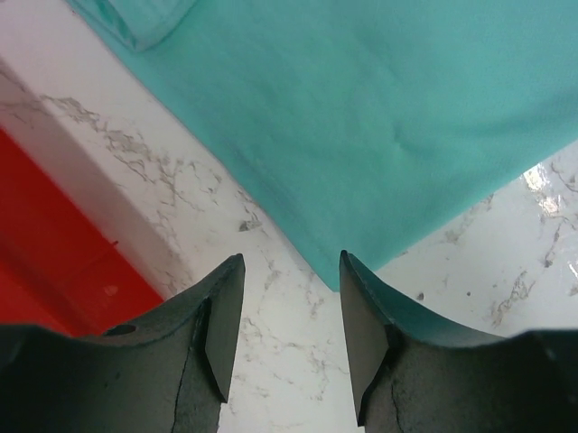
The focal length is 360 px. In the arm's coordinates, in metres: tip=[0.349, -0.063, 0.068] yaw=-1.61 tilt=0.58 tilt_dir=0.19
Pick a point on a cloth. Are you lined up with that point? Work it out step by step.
Cloth: at (366, 117)
Spot straight below the gripper: (306, 219)
Offset right in the image: about 0.031 m
Offset up in the image: about 0.057 m
Image right, in the arm's axes = (cos(yaw), sin(yaw)) = (cos(-1.61), sin(-1.61)) = (-0.039, -0.999)
Image up, in the arm's axes = (-sin(yaw), cos(yaw)) = (0.999, -0.039)
Move = offset right * image right + offset up * image up = 0.031 * (-0.039, -0.999) + 0.057 * (0.999, -0.039) = (0.056, -0.033) m
New position = tip + move = (0.349, -0.063) + (0.056, -0.033) = (0.405, -0.096) m
Distance to move = sqrt(0.056^2 + (-0.033)^2) = 0.065 m
Lined up (within 0.02 m)? 0.065 >= 0.02, so no
